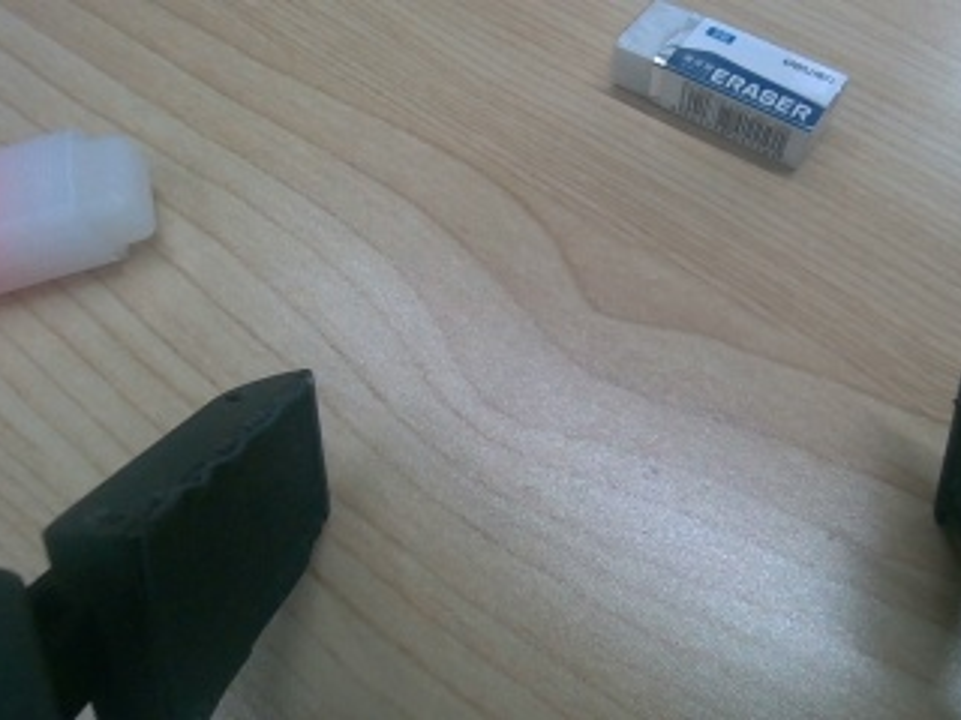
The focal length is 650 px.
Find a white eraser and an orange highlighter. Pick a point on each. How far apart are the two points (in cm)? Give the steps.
White eraser: pixel (725, 79), depth ~ 12.3 cm
Orange highlighter: pixel (34, 211), depth ~ 10.5 cm
Gap in the image plane ~ 12.0 cm
Depth gap = 12.3 - 10.5 = 1.8 cm
Distance = sqrt(gap in the image plane**2 + depth gap**2) = sqrt(12.0**2 + 1.8**2) = 12.1 cm
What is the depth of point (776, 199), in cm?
12.4
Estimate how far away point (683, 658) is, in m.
0.088
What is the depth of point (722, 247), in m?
0.119
